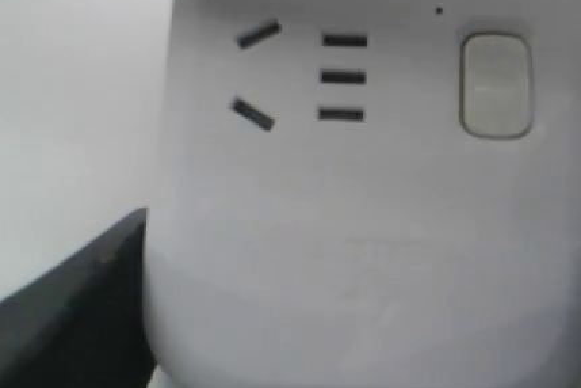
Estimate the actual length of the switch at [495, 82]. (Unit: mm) About 16 millimetres
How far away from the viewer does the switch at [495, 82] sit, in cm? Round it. About 10 centimetres
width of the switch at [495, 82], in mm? About 10 millimetres
